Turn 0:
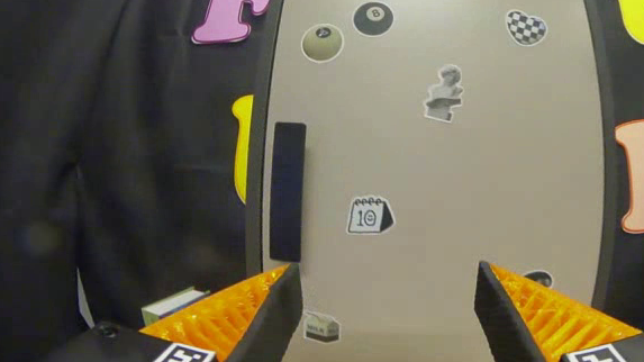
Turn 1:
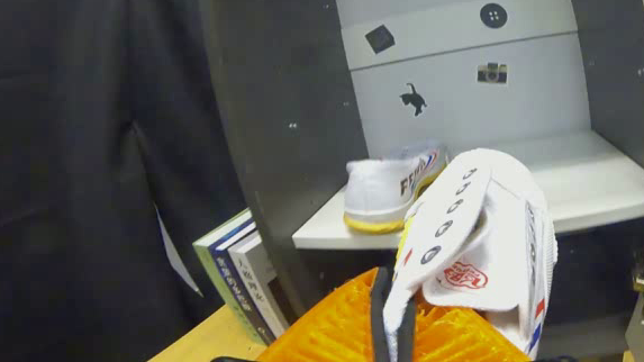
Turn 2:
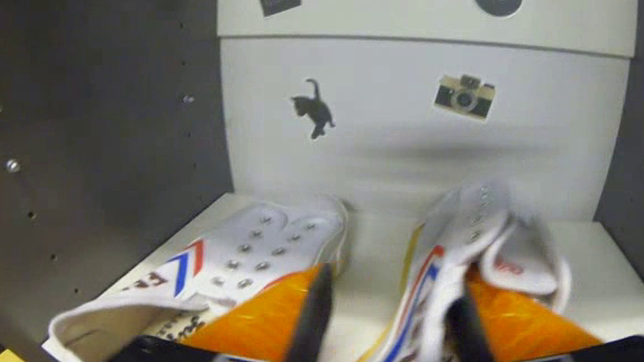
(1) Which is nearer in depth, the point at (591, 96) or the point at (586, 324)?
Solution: The point at (586, 324)
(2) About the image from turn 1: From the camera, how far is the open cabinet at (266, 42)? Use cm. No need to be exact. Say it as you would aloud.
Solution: Thirty-four centimetres
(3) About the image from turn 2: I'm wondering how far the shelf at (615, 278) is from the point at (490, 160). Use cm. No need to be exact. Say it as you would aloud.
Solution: Fourteen centimetres
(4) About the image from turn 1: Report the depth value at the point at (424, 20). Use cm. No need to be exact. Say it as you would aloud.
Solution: Forty-five centimetres
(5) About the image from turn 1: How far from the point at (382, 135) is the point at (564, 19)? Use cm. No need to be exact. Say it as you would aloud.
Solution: Thirty-three centimetres
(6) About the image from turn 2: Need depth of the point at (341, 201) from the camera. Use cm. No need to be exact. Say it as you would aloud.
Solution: Thirty-one centimetres
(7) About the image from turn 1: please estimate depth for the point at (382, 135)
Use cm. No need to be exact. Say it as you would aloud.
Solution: Fifty-four centimetres
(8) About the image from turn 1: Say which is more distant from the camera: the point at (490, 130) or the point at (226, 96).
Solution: The point at (490, 130)
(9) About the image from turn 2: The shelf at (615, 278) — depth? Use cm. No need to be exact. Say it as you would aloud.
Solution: Eighteen centimetres
